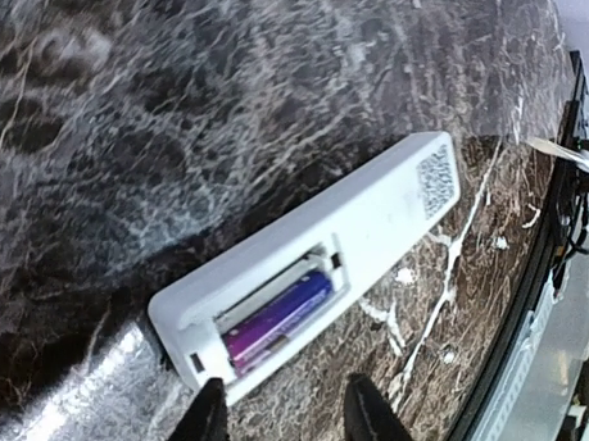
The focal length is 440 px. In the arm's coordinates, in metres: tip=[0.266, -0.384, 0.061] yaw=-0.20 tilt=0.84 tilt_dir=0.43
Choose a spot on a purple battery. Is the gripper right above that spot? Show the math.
Purple battery: at (250, 339)
Spot straight below the gripper: (223, 360)
Offset right in the picture ~ 0.009 m
Offset up in the picture ~ 0.004 m
Picture right, in the arm's axes = (cos(yaw), sin(yaw)) = (cos(-0.20), sin(-0.20)) = (0.980, -0.199)
Picture up, in the arm's axes = (-sin(yaw), cos(yaw)) = (0.199, 0.980)
Move = offset right * picture right + offset up * picture up = 0.009 * (0.980, -0.199) + 0.004 * (0.199, 0.980) = (0.010, 0.002) m
Goal = tip + move = (0.266, -0.384) + (0.010, 0.002) = (0.276, -0.382) m
Length of the move = sqrt(0.010**2 + 0.002**2) = 0.010 m
Lined up (within 0.02 m)? 0.010 < 0.02, so yes
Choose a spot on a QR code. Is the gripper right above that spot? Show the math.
QR code: at (435, 172)
Spot straight below the gripper: (223, 360)
Offset right in the picture ~ 0.107 m
Offset up in the picture ~ 0.051 m
Picture right, in the arm's axes = (cos(yaw), sin(yaw)) = (cos(-0.20), sin(-0.20)) = (0.980, -0.199)
Picture up, in the arm's axes = (-sin(yaw), cos(yaw)) = (0.199, 0.980)
Move = offset right * picture right + offset up * picture up = 0.107 * (0.980, -0.199) + 0.051 * (0.199, 0.980) = (0.115, 0.029) m
Goal = tip + move = (0.266, -0.384) + (0.115, 0.029) = (0.381, -0.355) m
Length of the move = sqrt(0.115**2 + 0.029**2) = 0.119 m
Lined up (within 0.02 m)? 0.119 >= 0.02, so no
